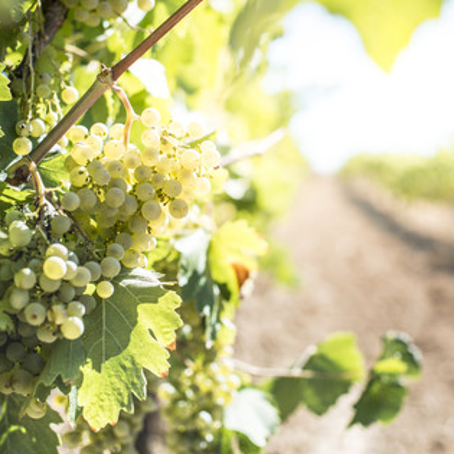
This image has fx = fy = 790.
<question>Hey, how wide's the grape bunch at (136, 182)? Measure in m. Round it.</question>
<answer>0.10 meters</answer>
